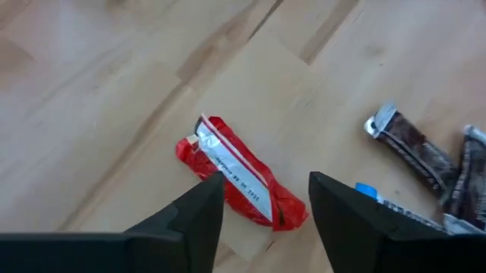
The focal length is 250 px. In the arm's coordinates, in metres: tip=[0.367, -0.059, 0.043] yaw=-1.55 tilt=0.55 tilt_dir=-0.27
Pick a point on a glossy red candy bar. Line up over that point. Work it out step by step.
Glossy red candy bar: pixel (239, 174)
Where the gripper would land: (256, 181)
Error right in the picture ≈ -0.009 m
Error up in the picture ≈ 0.004 m
Picture right, in the arm's axes = (cos(yaw), sin(yaw)) = (cos(-1.55), sin(-1.55)) = (0.021, -1.000)
Picture up, in the arm's axes = (-sin(yaw), cos(yaw)) = (1.000, 0.021)
Move = error right × picture right + error up × picture up = -0.009 × (0.021, -1.000) + 0.004 × (1.000, 0.021) = (0.004, 0.009) m
New position = tip + move = (0.367, -0.059) + (0.004, 0.009) = (0.371, -0.050) m
Length of the move = √(0.004² + 0.009²) = 0.010 m
Lined up before the move (within 0.02 m)? 0.010 < 0.02, so yes
